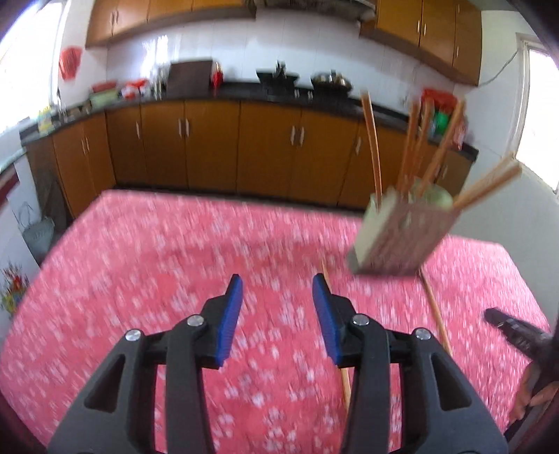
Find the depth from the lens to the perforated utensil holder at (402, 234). About 244 mm.
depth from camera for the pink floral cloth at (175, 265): About 270 mm.
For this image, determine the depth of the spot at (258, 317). About 234 mm.
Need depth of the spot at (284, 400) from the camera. About 159 mm.
